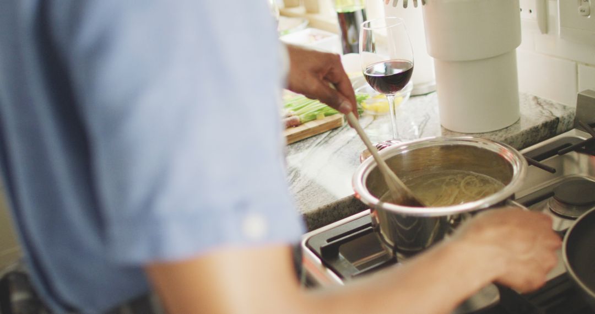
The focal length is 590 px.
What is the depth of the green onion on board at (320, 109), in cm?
143.7
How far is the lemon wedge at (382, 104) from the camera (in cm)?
142.1
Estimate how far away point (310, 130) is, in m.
1.377
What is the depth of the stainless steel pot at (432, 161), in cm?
82.7
